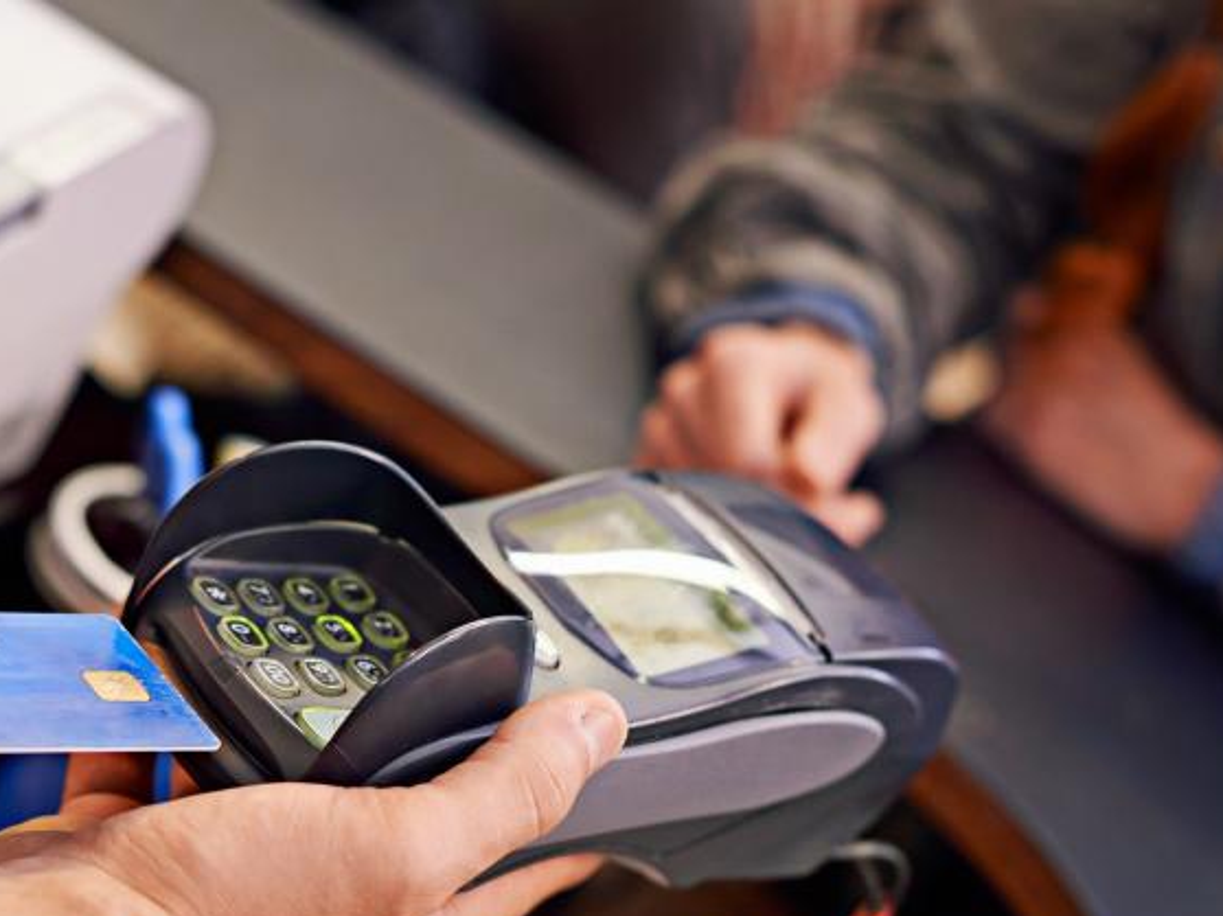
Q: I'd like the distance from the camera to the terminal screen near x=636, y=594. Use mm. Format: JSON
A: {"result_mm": 669}
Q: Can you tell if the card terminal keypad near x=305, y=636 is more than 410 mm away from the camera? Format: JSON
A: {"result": true}
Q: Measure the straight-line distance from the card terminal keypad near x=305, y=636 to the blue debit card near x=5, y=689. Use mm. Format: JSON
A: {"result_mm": 76}
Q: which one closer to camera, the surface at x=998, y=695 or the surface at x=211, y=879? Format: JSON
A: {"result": "surface at x=211, y=879"}
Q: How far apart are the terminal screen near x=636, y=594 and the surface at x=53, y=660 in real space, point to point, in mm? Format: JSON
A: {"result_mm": 141}
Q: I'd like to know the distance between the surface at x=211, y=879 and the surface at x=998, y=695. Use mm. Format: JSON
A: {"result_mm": 377}
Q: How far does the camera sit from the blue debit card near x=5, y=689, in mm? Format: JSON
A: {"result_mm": 583}
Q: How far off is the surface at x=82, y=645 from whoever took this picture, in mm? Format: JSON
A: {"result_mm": 603}
